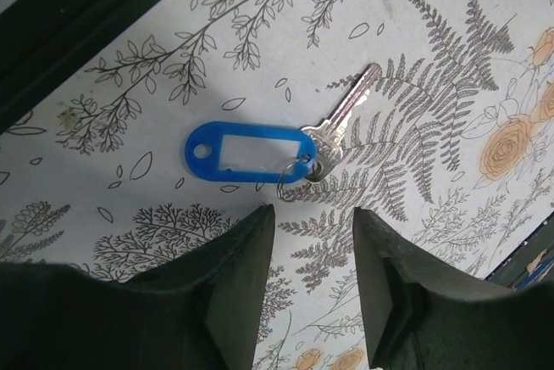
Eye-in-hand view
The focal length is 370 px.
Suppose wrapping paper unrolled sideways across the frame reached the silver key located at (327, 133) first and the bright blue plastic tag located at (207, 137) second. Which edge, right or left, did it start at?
right
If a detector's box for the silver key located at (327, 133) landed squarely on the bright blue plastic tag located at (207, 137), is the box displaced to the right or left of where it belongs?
left
